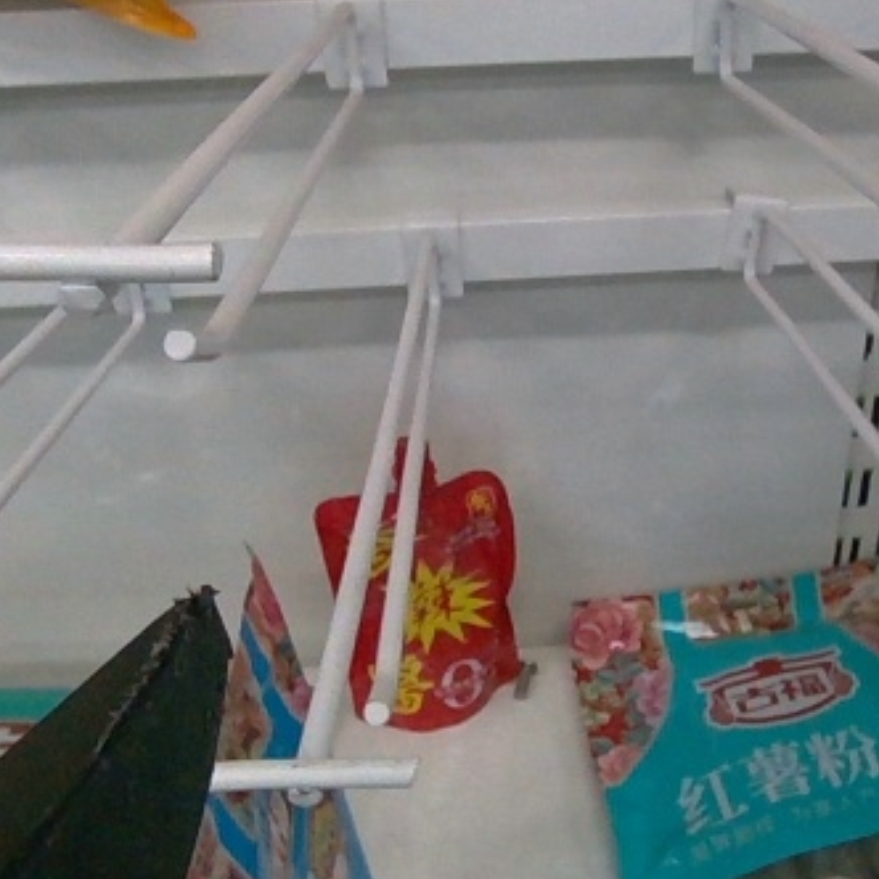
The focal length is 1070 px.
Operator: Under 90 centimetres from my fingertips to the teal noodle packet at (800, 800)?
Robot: yes
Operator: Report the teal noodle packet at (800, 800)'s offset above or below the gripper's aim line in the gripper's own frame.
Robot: down by 33.2 centimetres
